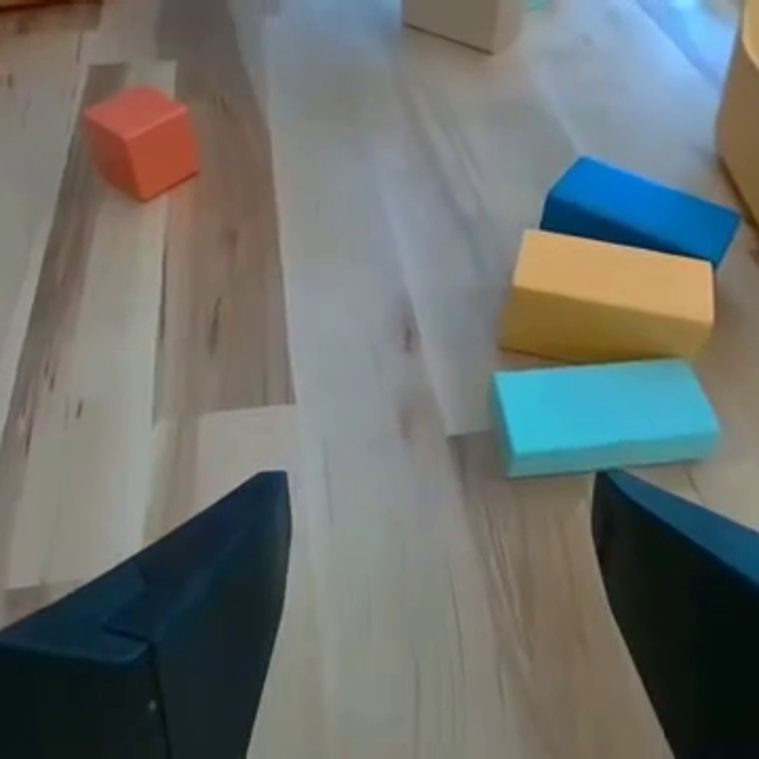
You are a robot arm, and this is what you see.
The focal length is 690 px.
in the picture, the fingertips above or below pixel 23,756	above
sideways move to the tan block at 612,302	right 5.7 centimeters
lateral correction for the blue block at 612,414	right
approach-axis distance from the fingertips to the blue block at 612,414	8.4 centimeters
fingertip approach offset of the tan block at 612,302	10.4 centimeters
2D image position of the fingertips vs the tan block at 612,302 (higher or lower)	lower
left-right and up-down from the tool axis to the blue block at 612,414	right 5.4 centimeters, then down 2.2 centimeters
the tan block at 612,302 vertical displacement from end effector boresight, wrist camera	up 0.6 centimeters
